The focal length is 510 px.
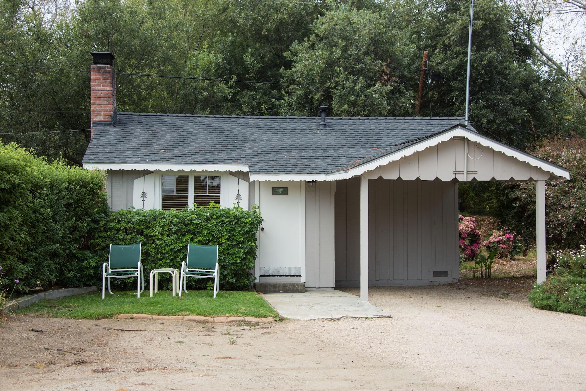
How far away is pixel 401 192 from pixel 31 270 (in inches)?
325

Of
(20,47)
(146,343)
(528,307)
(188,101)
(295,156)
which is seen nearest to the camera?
(146,343)

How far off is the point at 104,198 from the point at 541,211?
8.58 metres

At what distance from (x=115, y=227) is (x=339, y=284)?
526 centimetres

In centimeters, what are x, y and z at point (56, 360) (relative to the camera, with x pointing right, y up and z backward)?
(-242, -169, -525)

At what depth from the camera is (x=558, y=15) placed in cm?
2028

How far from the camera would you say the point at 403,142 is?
10.7 m

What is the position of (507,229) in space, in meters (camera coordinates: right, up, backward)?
(6.39, -1.02, -15.23)

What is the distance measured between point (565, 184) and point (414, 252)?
3951 millimetres

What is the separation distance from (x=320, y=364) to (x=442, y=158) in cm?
522

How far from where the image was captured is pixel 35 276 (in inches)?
322

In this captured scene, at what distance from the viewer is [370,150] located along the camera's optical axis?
1221cm

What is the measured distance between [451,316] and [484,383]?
368cm

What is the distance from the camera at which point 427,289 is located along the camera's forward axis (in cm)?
1181

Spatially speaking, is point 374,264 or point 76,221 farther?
point 374,264

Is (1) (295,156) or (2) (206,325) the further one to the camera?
(1) (295,156)

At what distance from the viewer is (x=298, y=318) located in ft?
25.8

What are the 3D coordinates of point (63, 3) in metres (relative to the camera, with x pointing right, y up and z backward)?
(-10.98, 9.21, -24.53)

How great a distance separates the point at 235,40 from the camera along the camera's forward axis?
24.1 meters

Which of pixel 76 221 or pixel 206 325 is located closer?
pixel 206 325

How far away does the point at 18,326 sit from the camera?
21.0 feet

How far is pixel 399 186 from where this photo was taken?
12.6 meters

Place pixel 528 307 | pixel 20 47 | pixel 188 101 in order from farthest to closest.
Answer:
pixel 188 101
pixel 20 47
pixel 528 307
